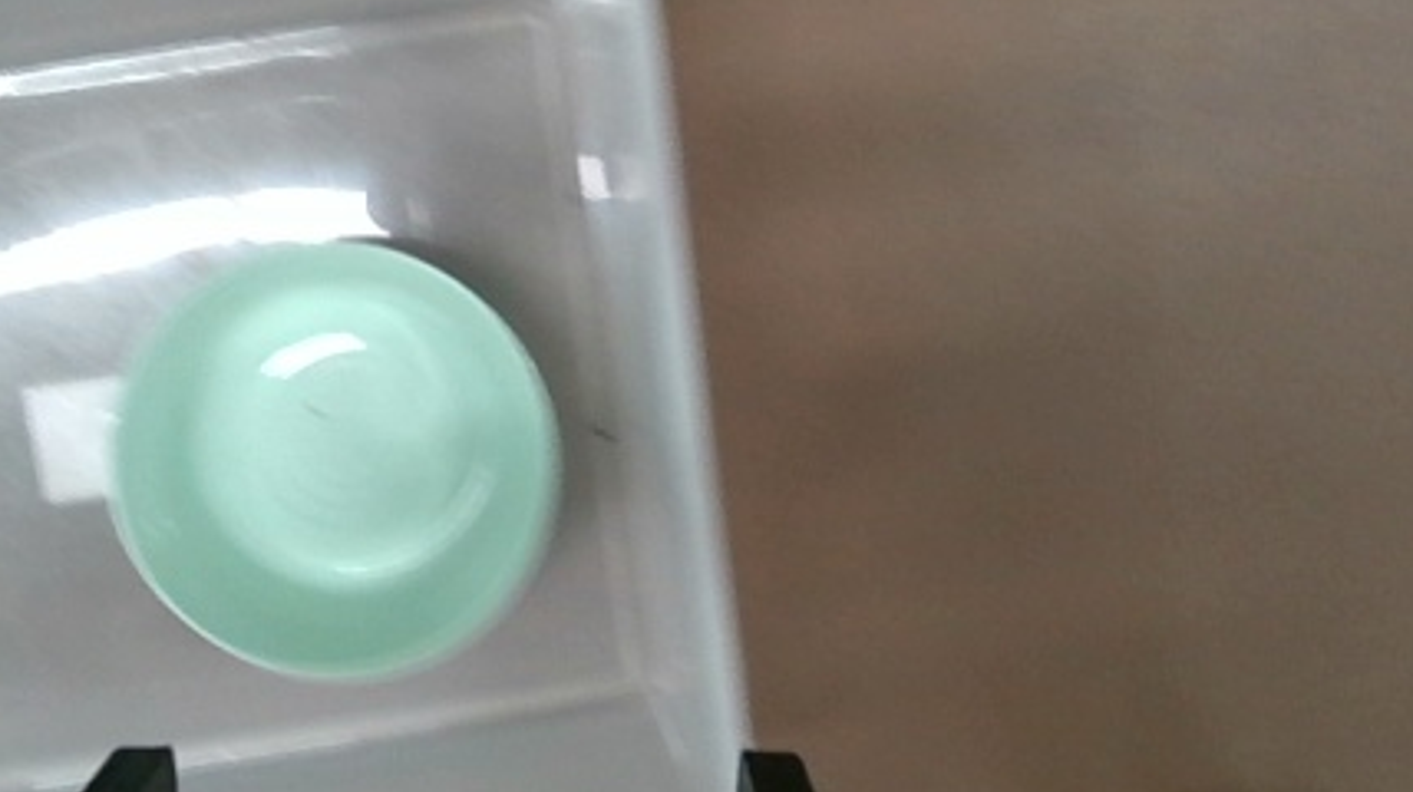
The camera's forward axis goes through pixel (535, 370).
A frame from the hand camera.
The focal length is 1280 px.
[request] Give the small white label's coordinates in the camera frame, in centimetres, with axes x right, y up, z backward.
[reply] [-14.1, -1.3, -38.4]
